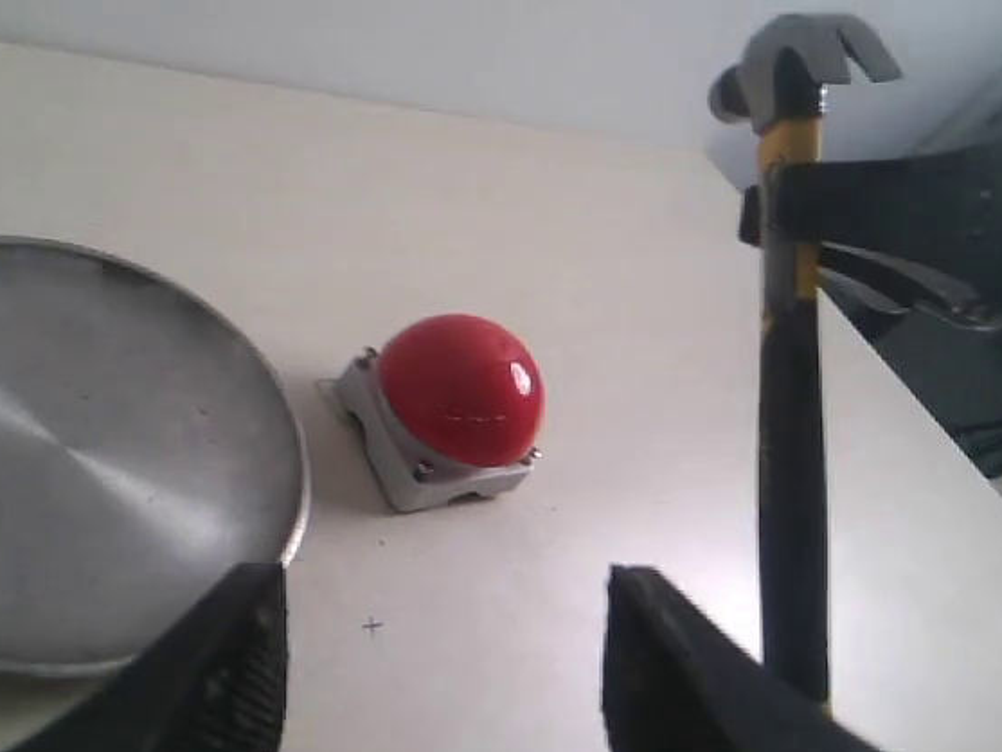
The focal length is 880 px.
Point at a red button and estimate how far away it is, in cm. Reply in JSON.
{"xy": [461, 385], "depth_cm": 41.4}
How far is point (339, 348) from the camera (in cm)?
48.2
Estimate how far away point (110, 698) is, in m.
0.08
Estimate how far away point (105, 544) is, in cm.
33.9
